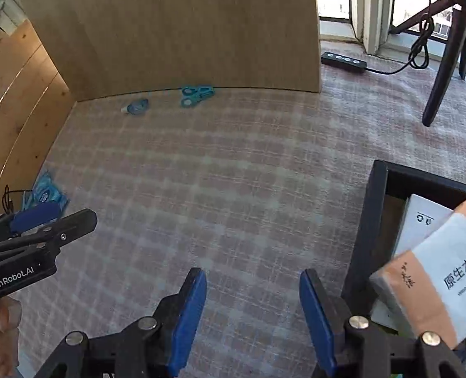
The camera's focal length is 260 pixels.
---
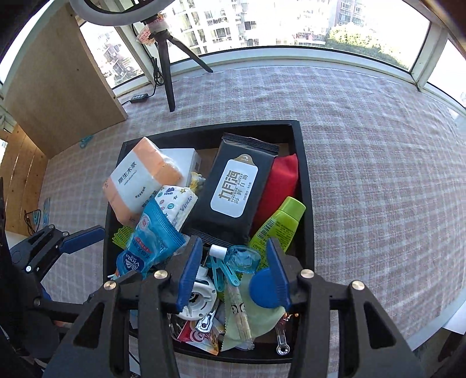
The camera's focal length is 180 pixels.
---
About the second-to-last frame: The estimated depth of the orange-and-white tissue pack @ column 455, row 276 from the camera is 113 millimetres.
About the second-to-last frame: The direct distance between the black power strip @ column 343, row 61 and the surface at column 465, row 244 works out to 284 millimetres.
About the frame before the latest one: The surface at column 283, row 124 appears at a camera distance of 302 millimetres.
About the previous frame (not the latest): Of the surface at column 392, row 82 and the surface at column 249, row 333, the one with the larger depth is the surface at column 392, row 82.
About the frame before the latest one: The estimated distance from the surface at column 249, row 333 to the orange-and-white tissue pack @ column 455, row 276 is 188 millimetres.
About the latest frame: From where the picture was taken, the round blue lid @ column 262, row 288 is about 172 millimetres away.
